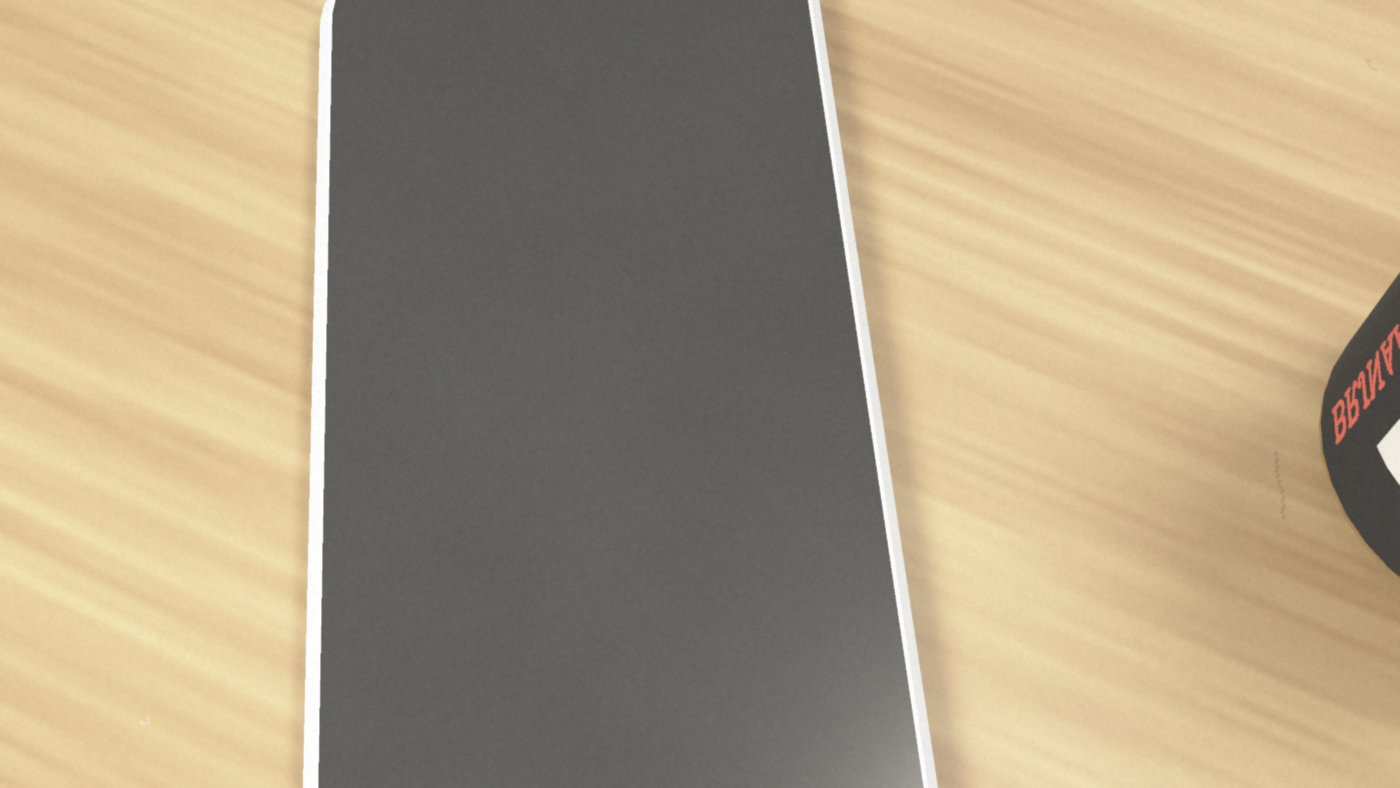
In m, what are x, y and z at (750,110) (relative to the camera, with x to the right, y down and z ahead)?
(0.007, -0.042, 0.257)

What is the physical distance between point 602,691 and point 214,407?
7.0 centimetres

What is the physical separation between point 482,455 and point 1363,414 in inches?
4.49

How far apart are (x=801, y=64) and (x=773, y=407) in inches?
2.30

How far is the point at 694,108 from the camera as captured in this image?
257 millimetres

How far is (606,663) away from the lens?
21.6 centimetres

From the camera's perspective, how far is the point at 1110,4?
28.0 cm

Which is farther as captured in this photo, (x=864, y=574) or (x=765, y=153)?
(x=765, y=153)

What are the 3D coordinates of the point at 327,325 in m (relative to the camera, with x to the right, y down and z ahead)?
(-0.051, -0.009, 0.237)

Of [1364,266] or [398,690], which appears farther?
[1364,266]

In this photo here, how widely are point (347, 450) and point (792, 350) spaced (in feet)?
0.20

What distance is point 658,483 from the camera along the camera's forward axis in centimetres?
22.8

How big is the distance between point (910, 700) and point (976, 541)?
2.9 centimetres

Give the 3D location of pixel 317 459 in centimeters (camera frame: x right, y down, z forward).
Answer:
(-5.0, 0.9, 22.9)

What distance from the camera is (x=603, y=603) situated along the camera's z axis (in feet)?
0.72

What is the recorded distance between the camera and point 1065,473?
0.24 m

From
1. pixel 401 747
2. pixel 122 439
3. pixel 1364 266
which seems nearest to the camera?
pixel 401 747

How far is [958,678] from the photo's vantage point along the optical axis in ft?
0.74

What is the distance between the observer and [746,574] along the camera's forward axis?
0.22 meters

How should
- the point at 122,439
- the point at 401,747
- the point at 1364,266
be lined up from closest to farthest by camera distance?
1. the point at 401,747
2. the point at 122,439
3. the point at 1364,266

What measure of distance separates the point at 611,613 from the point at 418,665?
0.03 meters

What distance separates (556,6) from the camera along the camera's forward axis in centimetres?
26.5

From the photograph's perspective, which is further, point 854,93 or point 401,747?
point 854,93
